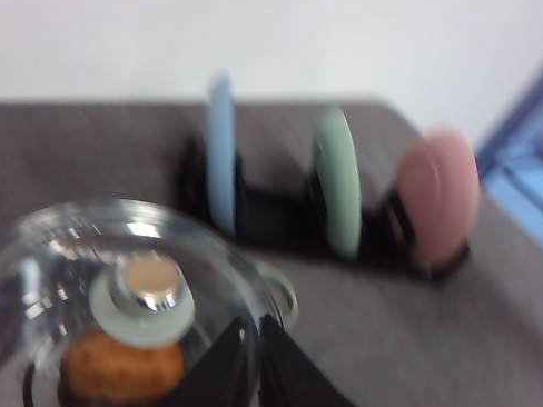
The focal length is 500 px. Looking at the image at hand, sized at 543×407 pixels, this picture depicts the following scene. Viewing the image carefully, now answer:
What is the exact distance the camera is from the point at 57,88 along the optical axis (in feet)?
2.445

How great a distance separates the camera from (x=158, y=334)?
332mm

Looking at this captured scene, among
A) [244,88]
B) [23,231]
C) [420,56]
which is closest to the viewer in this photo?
[23,231]

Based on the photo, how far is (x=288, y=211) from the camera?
757mm

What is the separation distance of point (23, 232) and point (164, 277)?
0.132 m

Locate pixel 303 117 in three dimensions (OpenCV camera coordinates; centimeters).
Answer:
(6.4, -17.4, 101.9)

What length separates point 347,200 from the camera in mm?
611

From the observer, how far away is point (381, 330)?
2.156 feet

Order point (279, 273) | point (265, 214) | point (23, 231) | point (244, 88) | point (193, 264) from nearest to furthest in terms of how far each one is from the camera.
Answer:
point (23, 231) → point (193, 264) → point (279, 273) → point (265, 214) → point (244, 88)

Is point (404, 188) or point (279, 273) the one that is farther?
point (404, 188)

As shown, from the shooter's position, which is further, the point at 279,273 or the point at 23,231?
the point at 279,273

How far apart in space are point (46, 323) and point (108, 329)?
0.464ft

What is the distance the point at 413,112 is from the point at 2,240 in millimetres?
1154

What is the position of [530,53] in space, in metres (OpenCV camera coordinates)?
(0.715, -0.414, 1.427)

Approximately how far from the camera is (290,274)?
672mm

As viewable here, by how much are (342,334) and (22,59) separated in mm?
557

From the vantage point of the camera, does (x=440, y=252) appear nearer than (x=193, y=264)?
No

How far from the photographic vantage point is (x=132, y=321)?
0.331m

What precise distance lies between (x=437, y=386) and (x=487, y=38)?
37.24 inches

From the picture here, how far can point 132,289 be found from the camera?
0.322 m

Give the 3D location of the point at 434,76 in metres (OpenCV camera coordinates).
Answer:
(0.399, -0.313, 1.257)

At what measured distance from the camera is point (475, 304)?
0.773 metres

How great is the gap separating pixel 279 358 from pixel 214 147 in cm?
46.1
